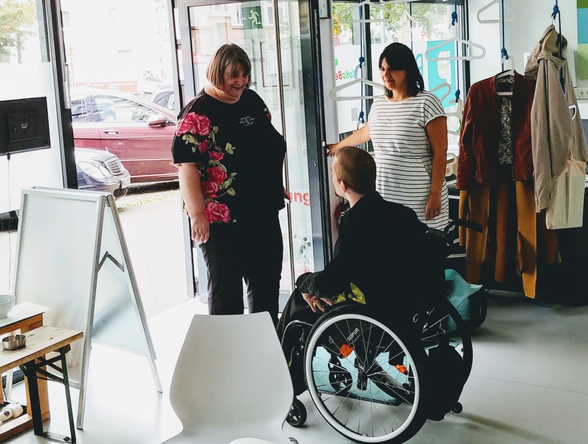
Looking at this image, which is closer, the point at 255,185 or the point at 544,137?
the point at 255,185

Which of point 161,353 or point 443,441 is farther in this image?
point 161,353

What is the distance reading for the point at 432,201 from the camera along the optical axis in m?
2.92

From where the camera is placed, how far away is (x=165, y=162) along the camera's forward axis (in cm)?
802

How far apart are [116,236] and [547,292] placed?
7.53ft

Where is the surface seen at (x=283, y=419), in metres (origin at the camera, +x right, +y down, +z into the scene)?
(-0.03, 0.53, 1.75)

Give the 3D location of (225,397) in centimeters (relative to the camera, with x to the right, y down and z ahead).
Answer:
(-19, 48, 179)

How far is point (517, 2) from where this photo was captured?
200 inches

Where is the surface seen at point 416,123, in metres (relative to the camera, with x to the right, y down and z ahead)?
(0.54, -0.43, 2.86)

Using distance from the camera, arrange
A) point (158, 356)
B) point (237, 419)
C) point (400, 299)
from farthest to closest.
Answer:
point (158, 356)
point (400, 299)
point (237, 419)

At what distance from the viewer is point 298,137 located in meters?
3.50

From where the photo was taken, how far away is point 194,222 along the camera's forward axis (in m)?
2.56

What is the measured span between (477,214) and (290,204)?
0.99 meters

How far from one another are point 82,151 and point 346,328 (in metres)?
5.83

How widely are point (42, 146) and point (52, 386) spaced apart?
3.53ft

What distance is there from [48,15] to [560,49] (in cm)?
245

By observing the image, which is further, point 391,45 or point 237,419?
point 391,45

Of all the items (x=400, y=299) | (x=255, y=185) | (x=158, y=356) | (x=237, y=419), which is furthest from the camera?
(x=158, y=356)

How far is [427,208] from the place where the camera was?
293cm

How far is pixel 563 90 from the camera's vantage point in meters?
3.35

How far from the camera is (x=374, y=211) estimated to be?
2170 mm

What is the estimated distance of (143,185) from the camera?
8188 millimetres

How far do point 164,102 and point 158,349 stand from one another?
5.44 m
